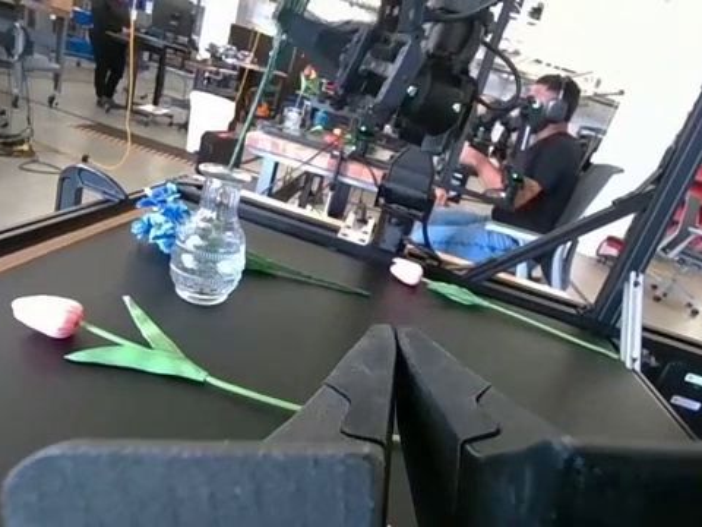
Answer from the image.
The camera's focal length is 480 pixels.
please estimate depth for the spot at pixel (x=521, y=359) Roughly 0.577 metres from the viewpoint.
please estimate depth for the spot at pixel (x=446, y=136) Roughly 0.492 metres from the viewpoint.
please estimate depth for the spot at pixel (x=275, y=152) Roughly 1.847 metres from the viewpoint.
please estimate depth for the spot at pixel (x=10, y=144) Roughly 3.544 metres from the viewpoint.
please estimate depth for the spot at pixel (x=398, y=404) Roughly 0.092 metres from the viewpoint.
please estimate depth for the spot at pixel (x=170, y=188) Roughly 0.568 metres from the viewpoint.
